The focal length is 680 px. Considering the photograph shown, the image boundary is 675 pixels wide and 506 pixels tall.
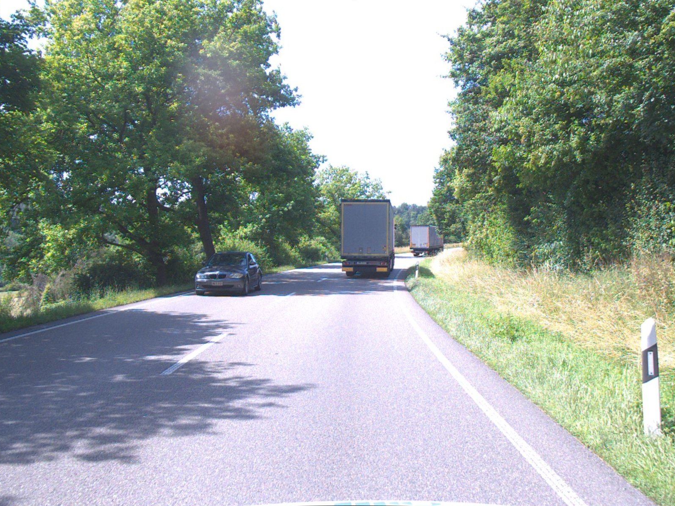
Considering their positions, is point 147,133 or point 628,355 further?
point 147,133

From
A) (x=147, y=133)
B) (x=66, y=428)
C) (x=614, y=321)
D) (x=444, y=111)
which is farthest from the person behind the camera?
(x=444, y=111)

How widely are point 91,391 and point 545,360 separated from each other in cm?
519

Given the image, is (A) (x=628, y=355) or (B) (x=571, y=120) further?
(B) (x=571, y=120)

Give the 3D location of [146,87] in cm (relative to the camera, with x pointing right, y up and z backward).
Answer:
(-670, 554, -2403)

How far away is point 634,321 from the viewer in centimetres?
1187

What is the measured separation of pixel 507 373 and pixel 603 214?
1169 centimetres

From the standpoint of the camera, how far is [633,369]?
8.16 meters

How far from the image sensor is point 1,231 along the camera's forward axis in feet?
99.4

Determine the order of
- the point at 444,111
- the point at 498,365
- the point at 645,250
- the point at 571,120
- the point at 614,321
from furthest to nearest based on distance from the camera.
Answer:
the point at 444,111 > the point at 571,120 > the point at 645,250 > the point at 614,321 > the point at 498,365

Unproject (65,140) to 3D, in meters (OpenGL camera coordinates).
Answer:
(-11.15, 4.42, -28.13)

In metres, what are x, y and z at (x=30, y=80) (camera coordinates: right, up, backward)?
(-6.48, 3.47, -14.49)

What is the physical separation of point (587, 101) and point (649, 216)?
290 centimetres

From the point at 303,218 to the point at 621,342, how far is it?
152 feet

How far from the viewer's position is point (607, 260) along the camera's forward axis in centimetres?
1773

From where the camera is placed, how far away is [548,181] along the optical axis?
20912 millimetres

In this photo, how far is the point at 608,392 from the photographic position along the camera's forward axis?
21.0 feet

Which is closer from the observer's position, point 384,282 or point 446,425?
point 446,425

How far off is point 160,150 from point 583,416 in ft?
71.6

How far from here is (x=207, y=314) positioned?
16295 millimetres

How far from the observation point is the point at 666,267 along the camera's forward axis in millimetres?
12656

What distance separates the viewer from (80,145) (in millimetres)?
27732

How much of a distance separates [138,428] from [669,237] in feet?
40.7
